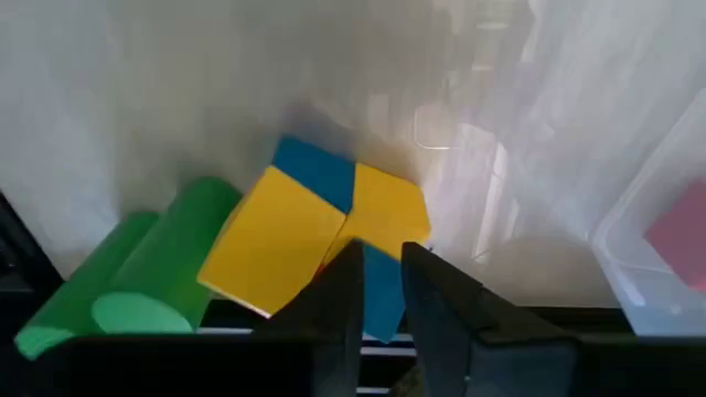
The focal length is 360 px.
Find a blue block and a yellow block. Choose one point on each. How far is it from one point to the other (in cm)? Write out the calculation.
Blue block: at (317, 169), depth ~ 13.1 cm
Yellow block: at (268, 253), depth ~ 11.0 cm
Gap across the image ~ 3.0 cm
Depth gap = 13.1 - 11.0 = 2.1 cm
Straight-line distance = sqrt(gap across the image**2 + depth gap**2) = sqrt(3.0**2 + 2.1**2) = 3.7 cm
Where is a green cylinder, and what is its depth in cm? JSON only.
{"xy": [62, 320], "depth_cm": 12.2}
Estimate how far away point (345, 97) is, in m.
0.132
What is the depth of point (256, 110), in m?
0.137
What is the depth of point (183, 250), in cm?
13.0
